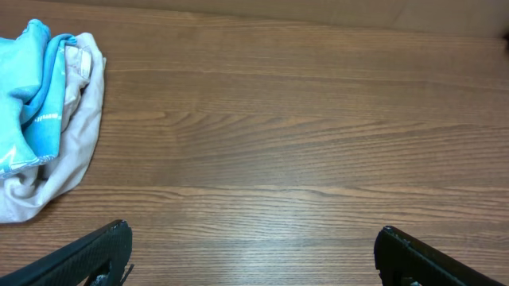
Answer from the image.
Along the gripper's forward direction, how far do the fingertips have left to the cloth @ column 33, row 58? 10.3 inches forward.
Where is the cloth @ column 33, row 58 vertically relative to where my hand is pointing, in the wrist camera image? About 1.1 inches up.
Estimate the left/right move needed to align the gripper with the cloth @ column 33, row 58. Around 10.9 inches to the left.
